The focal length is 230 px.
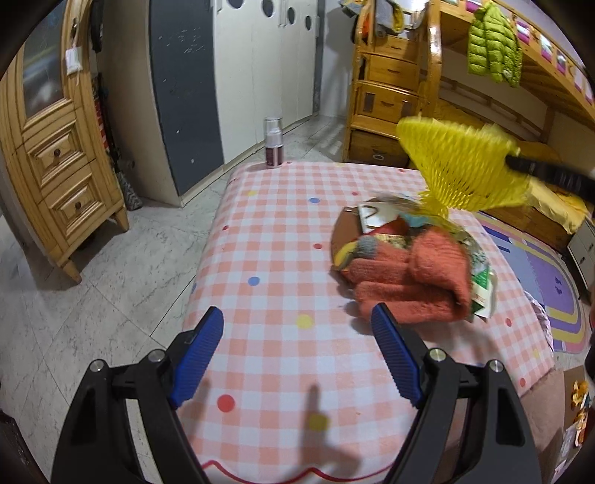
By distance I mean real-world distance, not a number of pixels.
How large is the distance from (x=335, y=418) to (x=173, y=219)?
107.4cm

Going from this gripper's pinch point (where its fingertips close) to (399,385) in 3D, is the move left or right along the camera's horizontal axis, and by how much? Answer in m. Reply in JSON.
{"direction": "right", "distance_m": 0.040}

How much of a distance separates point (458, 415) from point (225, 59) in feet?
4.73

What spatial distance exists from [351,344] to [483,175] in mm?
210

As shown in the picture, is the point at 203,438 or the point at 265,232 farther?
the point at 265,232

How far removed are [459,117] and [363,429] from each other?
97.25 inches

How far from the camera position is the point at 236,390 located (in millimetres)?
152

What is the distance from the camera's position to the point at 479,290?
7.42 inches

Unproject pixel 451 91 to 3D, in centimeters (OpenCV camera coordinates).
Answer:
(166.7, -172.5, 158.9)

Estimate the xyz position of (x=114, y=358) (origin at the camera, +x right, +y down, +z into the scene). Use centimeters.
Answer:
(-59.1, 34.6, 50.6)

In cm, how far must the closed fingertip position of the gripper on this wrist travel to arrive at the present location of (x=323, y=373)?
7.4

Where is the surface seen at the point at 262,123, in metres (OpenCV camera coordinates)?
(-0.243, -0.914, 1.437)

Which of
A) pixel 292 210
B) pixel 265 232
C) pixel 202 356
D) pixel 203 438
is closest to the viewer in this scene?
pixel 202 356

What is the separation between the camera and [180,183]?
959 mm

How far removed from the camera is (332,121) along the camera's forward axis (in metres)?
2.20

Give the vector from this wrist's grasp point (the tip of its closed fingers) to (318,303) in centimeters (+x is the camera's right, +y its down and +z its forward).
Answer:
(2.0, 1.4, 8.0)

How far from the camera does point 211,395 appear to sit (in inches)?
5.76

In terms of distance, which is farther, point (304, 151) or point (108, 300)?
point (304, 151)

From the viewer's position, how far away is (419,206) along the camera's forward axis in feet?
0.86

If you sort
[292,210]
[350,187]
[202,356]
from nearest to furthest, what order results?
[202,356], [292,210], [350,187]

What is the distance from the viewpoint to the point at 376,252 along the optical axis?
0.20 m

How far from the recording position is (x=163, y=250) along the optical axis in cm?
83.8

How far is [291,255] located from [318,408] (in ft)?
0.53

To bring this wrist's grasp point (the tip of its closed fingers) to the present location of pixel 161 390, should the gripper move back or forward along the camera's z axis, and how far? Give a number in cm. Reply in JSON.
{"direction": "back", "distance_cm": 7.8}

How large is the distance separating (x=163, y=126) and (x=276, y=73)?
1048 millimetres

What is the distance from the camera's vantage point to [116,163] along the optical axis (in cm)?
86.6

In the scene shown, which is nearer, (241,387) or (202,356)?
(202,356)
